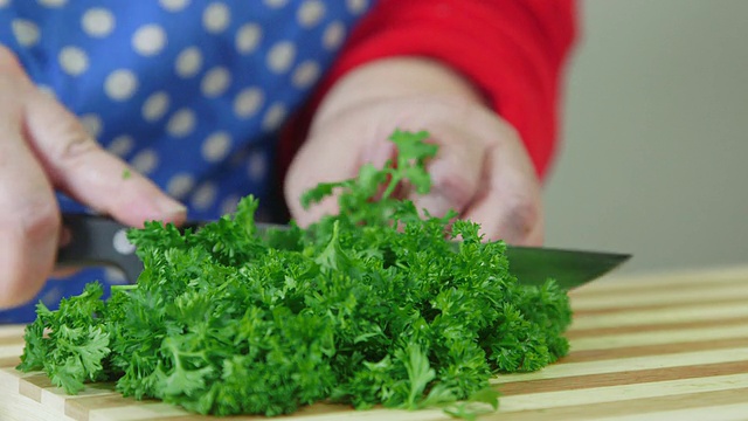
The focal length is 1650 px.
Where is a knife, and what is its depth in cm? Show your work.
Position in the image: (523, 260)
Edge pixels: (64, 246), (625, 260)
Size in the image = √((625 − 64)² + (260 − 246)²) = 561 px
Real size ≈ 22.5 cm
Depth = focal length × real size ÷ size in the image = 1650 × 22.5 ÷ 561 = 66.2 cm
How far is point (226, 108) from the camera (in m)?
0.805
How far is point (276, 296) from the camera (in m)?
0.528
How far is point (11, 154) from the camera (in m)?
0.641
